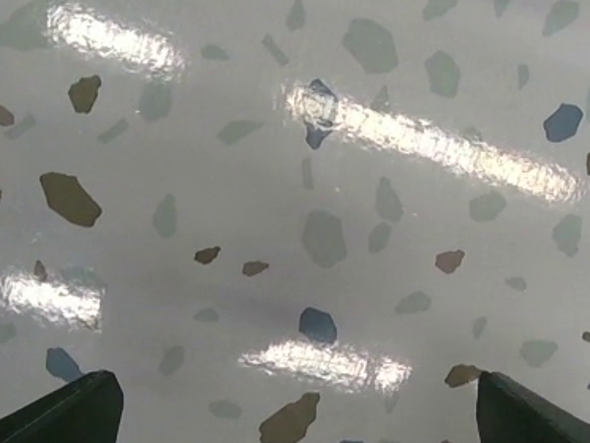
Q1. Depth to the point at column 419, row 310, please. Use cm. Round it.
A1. Looks like 22 cm.

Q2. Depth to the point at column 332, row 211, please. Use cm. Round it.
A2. Looks like 21 cm.

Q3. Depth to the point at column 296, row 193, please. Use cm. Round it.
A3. Looks like 21 cm.

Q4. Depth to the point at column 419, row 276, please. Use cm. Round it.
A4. Looks like 22 cm.

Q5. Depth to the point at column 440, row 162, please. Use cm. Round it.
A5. Looks like 22 cm.

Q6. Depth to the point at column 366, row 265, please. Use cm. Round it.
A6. Looks like 22 cm.

